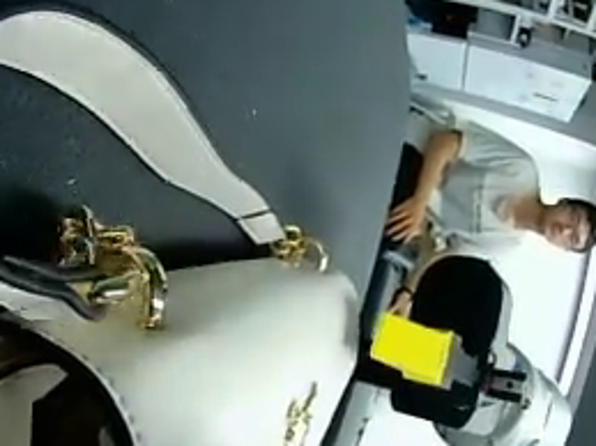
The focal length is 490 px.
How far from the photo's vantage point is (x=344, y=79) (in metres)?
0.342

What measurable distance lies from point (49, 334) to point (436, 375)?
0.570ft

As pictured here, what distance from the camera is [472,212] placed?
160.0cm

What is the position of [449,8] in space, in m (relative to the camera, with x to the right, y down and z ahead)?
(1.255, -1.744, 3.506)

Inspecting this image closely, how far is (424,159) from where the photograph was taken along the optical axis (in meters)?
1.495

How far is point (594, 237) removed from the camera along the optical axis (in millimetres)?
1464

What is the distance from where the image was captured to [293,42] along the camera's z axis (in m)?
0.233

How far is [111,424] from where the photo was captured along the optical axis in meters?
0.076

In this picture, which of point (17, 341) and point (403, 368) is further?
point (403, 368)

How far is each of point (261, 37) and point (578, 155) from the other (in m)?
5.665

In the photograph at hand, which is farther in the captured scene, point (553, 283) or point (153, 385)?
point (553, 283)

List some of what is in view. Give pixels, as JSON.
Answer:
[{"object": "bag", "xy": [208, 398]}]

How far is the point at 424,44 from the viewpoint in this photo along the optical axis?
13.022 ft

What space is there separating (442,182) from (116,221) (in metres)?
1.581

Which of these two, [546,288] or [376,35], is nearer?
[376,35]

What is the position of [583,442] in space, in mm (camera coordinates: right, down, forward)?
(3095, 2020, 4071)

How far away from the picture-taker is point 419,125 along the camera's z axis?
1571mm
